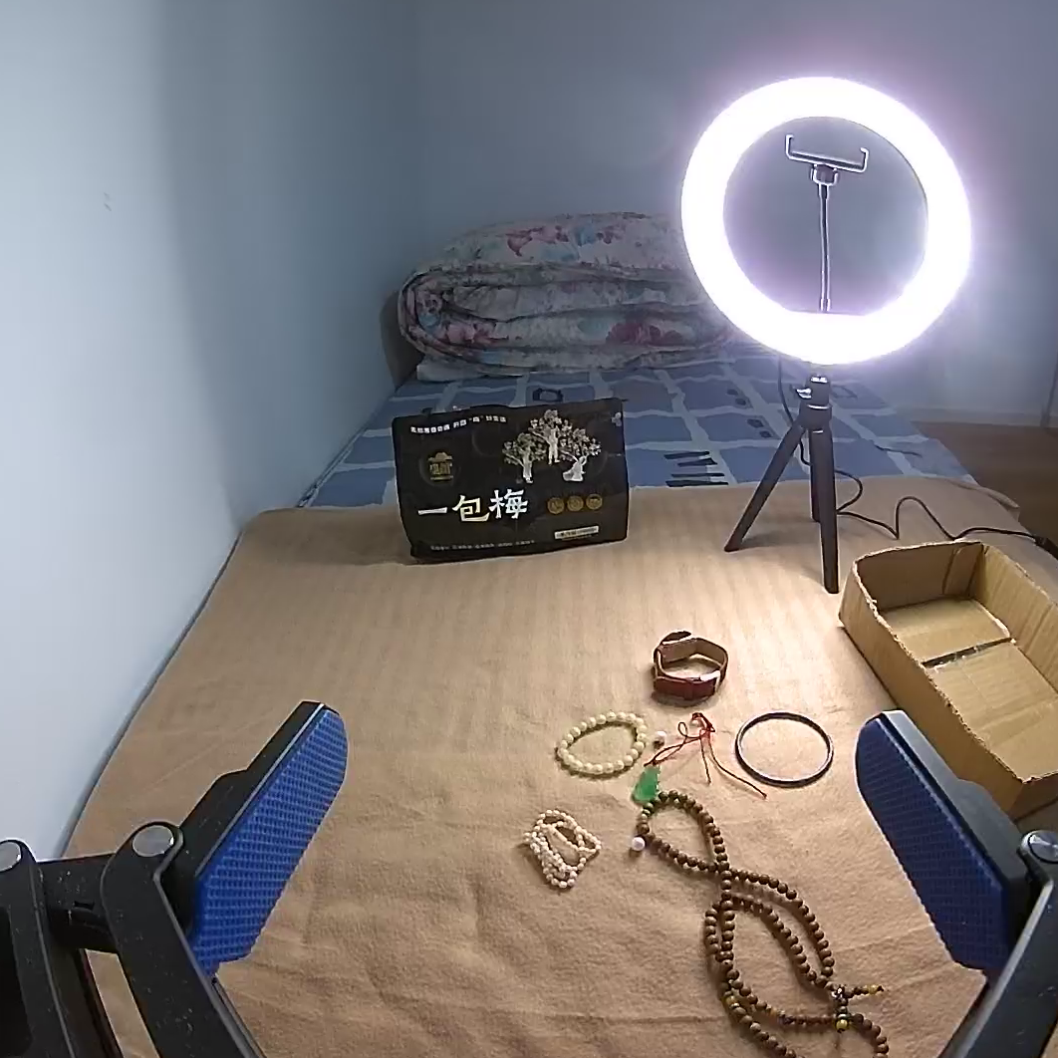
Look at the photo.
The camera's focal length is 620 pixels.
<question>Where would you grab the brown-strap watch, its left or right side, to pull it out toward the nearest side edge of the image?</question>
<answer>right</answer>
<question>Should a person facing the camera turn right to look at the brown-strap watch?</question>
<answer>no</answer>
